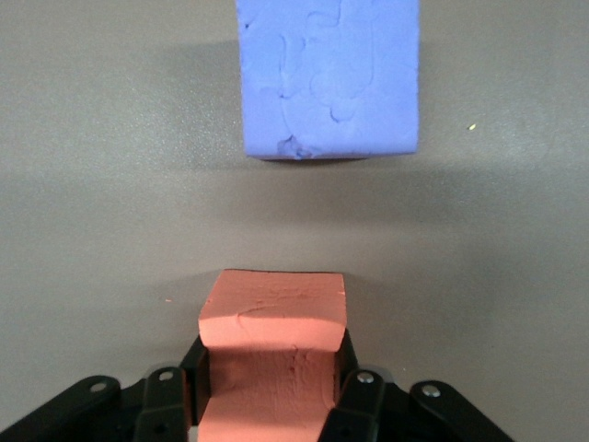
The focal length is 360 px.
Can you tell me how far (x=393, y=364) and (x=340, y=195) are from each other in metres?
0.101

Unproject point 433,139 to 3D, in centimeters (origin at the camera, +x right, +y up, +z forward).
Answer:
(7.0, 4.4, 18.3)

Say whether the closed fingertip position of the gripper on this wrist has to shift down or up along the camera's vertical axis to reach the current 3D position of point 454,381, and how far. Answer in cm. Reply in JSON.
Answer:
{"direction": "down", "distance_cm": 2.9}

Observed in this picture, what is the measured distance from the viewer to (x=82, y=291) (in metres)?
0.192

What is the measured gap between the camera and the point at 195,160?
182 mm

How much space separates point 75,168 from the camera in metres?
0.181

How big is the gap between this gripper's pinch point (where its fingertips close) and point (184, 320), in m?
0.061

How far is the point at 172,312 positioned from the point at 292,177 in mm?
99

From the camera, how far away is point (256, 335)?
5.45 inches

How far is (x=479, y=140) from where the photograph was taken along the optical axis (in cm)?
18.4

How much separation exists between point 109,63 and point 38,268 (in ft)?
0.372

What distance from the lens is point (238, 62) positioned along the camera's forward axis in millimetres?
175

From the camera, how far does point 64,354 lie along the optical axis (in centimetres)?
19.7

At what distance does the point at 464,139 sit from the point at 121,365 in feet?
0.731

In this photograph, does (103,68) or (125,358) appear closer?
(103,68)

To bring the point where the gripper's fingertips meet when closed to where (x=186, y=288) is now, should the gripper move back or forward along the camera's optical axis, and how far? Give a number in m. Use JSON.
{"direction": "forward", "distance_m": 0.029}

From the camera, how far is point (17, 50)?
0.562 ft

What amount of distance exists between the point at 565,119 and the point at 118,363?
27.4 centimetres

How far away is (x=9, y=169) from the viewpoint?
180 mm

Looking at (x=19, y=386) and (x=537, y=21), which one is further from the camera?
(x=19, y=386)

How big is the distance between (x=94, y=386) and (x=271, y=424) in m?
0.070

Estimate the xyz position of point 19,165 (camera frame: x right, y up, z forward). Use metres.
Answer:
(-0.142, 0.030, 0.180)

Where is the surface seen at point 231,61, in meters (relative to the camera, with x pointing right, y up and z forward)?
(-0.032, 0.081, 0.175)

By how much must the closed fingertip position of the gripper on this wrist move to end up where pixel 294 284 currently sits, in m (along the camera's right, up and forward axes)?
(0.009, 0.033, 0.008)
